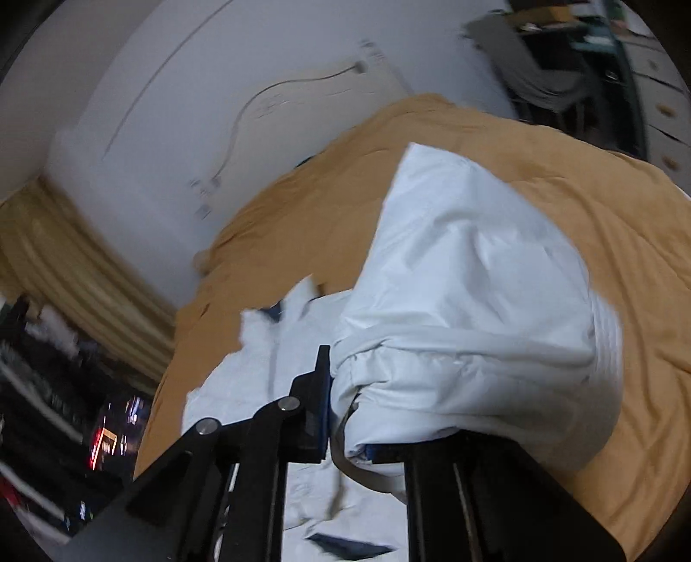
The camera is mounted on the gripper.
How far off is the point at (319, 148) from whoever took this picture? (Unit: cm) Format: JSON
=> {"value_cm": 139.1}
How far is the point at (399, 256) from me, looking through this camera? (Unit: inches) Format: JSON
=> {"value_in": 4.7}
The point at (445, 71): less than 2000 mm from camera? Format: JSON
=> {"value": true}
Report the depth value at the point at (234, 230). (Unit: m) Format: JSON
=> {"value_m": 1.296}
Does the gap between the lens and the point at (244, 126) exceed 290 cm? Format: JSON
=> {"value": false}
